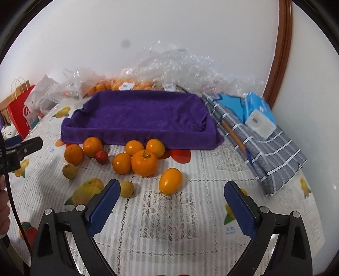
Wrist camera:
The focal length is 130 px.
[request] Which is at a greater distance from the camera, the oval yellow fruit @ [170, 180] or the purple-draped tray @ [139, 114]? Reply in plain English.
[reply] For the oval yellow fruit @ [170, 180] versus the purple-draped tray @ [139, 114], the deeper object is the purple-draped tray.
[request] The oval yellow fruit @ [170, 180] less wide than 5 centimeters? Answer yes or no.
[reply] Yes.
[request] What distance is there between the purple-draped tray @ [139, 114] and the oval yellow fruit @ [170, 180]? Answer in centimetres. Reply in plain English.
[reply] The distance from the purple-draped tray @ [139, 114] to the oval yellow fruit @ [170, 180] is 21.5 centimeters.
